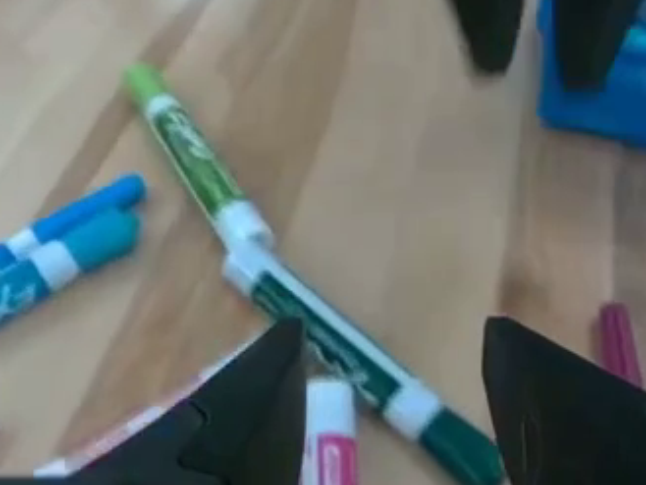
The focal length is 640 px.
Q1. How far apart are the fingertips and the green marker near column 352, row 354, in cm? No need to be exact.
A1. 10

